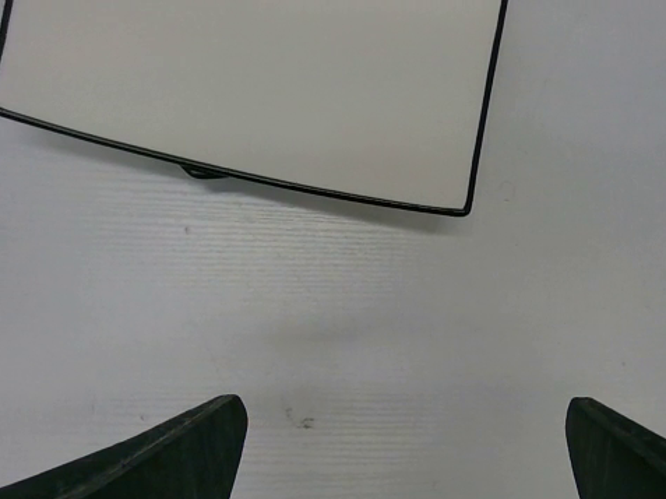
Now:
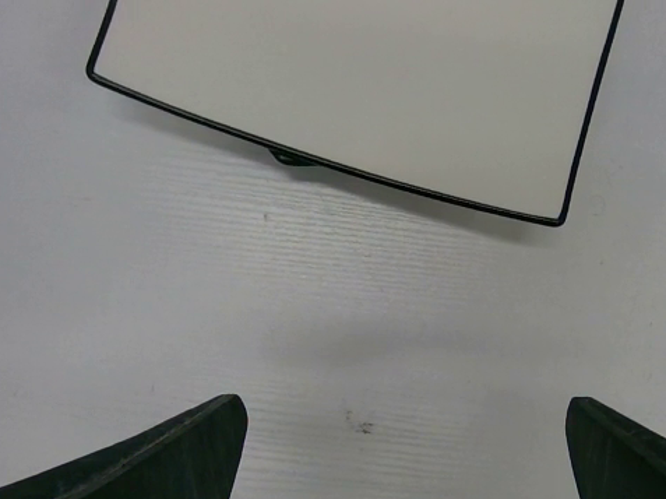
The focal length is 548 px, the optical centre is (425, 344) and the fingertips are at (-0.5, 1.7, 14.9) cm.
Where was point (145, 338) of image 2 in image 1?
[83, 358]
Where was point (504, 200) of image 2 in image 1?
[413, 196]
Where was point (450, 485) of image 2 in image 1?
[394, 470]
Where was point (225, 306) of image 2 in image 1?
[158, 320]
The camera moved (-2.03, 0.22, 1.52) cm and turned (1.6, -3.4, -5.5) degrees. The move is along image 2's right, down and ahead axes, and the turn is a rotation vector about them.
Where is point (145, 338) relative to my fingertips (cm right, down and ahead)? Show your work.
Same point in image 1: (83, 358)
Lens distortion: small, but the shift is too small to rely on once the turn is undone
Depth ≈ 27.0 cm
Right of the camera = (x - centre x) * depth / focal length = (145 - 425) * 27.0 / 548 = -13.8 cm
Down from the camera = (y - centre y) * depth / focal length = (338 - 344) * 27.0 / 548 = -0.3 cm
Offset = (right, down, depth) - fingertips = (-13.8, -0.3, 27.0) - (-0.5, 1.7, 14.9) = (-13.3, -2.0, 12.1) cm
Between the fingers? no
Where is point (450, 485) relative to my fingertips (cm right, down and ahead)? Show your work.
Same point in image 1: (394, 470)
Lens distortion: small
With the camera's turn undone = (394, 470) rotated by (-1.6, 3.4, 5.5) degrees = (414, 484)
Disparity in x = 414 - 450 = -36 px
Pixels from centre = 414 - 425 = -11 px
Depth = (focal length * move right - pixels from centre * move ahead) / disparity = (548 * (-2.03) - (-11) * 1.52) / (-36) = (-1112.44 - (-16.72)) / (-36) = -1095.72 / (-36) = 30.4 cm
Right of the camera = (x - centre x) * depth / focal length = (450 - 425) * 30.4 / 548 = 1.4 cm
Down from the camera = (y - centre y) * depth / focal length = (485 - 344) * 30.4 / 548 = 7.8 cm
Offset = (right, down, depth) - fingertips = (1.4, 7.8, 30.4) - (-0.5, 1.7, 14.9) = (1.9, 6.1, 15.5) cm
Between the fingers? no
